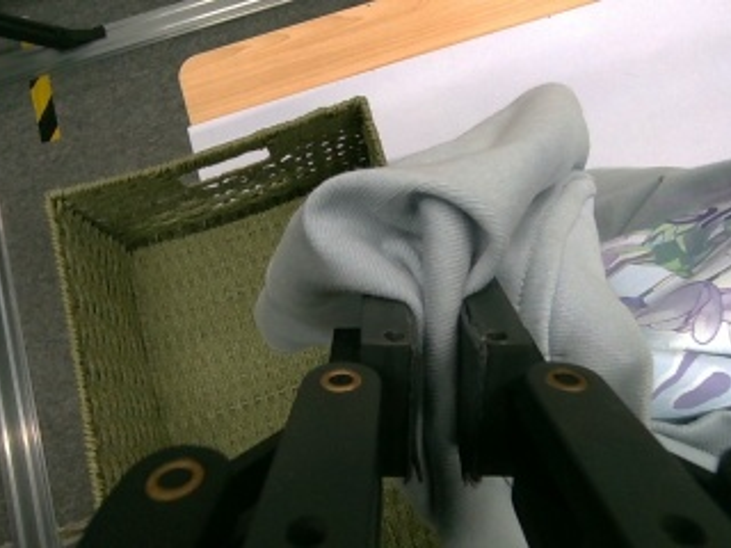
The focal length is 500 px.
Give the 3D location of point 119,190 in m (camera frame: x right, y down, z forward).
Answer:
(-0.197, -0.067, 0.401)

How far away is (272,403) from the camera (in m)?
0.444

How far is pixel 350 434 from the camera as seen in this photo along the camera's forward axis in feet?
0.199

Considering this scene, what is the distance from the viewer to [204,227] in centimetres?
48.1

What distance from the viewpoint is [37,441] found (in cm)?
110.2

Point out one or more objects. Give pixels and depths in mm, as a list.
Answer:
- garment (462, 229): 90 mm

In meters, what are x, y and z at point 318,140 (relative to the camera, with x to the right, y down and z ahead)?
(-0.039, -0.112, 0.416)

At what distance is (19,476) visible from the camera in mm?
1083

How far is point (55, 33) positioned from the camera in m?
1.196

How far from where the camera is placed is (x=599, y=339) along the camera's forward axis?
10.8cm

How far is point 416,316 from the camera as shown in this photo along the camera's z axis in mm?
92

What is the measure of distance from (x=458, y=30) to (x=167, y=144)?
0.906 meters

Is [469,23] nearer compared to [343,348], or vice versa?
[343,348]

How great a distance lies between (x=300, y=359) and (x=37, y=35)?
3.909 ft

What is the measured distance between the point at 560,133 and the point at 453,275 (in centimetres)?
4.7

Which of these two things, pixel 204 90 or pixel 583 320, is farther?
pixel 204 90

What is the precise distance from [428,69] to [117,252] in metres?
0.355

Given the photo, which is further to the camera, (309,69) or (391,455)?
(309,69)
